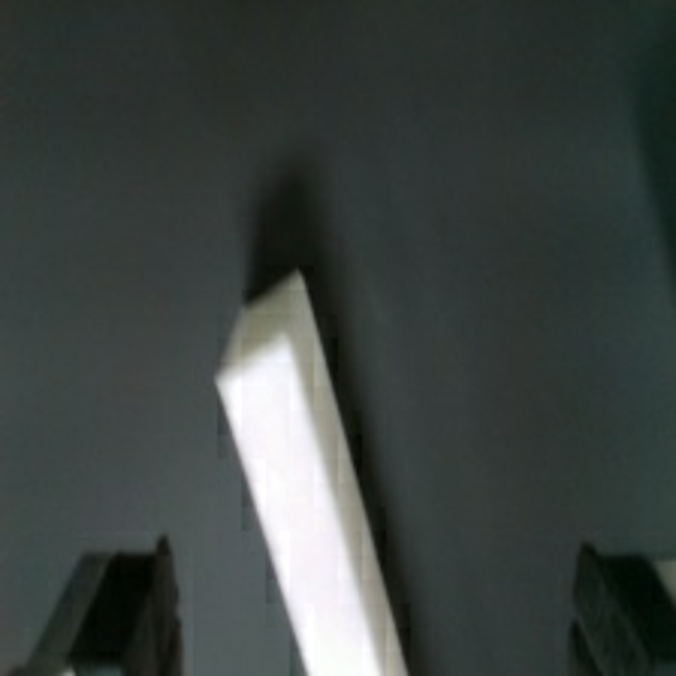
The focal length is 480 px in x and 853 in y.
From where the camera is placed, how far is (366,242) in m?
0.147

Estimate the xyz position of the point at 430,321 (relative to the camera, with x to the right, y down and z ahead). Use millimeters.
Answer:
(28, -2, 151)

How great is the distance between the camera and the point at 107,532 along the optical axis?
17.1 centimetres

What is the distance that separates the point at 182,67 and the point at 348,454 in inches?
3.32

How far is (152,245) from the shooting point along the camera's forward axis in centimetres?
14.9

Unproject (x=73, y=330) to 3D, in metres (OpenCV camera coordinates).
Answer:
(-0.088, 0.000, 0.156)

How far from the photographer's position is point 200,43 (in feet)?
0.449

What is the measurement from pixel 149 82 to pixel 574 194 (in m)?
0.126

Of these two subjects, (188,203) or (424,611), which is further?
(424,611)

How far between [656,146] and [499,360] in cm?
5.6

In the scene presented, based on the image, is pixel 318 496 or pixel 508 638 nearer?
pixel 318 496

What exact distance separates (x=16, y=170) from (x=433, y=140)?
12.6 cm

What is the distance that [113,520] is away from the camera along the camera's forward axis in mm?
170

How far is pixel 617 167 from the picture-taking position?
140 millimetres

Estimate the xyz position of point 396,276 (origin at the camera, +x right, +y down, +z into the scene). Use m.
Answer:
(0.017, -0.010, 0.148)

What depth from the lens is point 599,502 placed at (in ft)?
0.532

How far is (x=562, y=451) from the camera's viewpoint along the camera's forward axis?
0.521ft

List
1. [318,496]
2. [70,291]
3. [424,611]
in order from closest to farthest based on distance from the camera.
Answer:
[318,496] → [70,291] → [424,611]

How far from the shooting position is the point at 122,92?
0.140 metres

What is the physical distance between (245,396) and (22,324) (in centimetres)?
8.5

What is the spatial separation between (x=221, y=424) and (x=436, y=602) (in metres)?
0.084

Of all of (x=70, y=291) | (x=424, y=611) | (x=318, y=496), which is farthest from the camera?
(x=424, y=611)

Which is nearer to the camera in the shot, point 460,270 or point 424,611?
point 460,270
